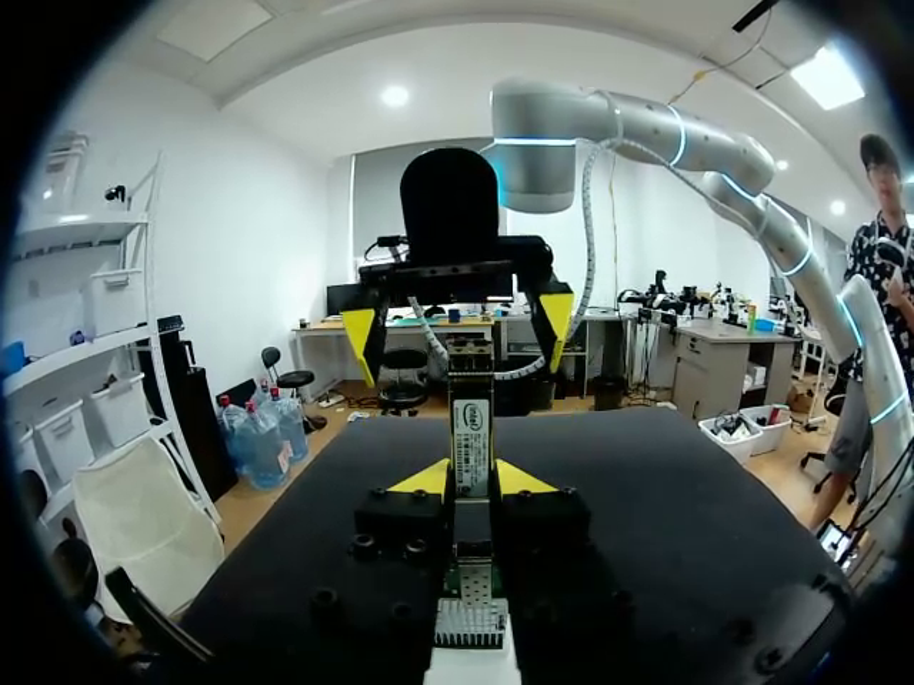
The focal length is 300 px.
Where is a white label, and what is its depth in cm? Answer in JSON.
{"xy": [471, 413], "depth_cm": 11.7}
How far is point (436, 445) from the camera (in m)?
0.485
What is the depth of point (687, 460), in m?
0.358
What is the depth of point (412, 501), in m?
0.096
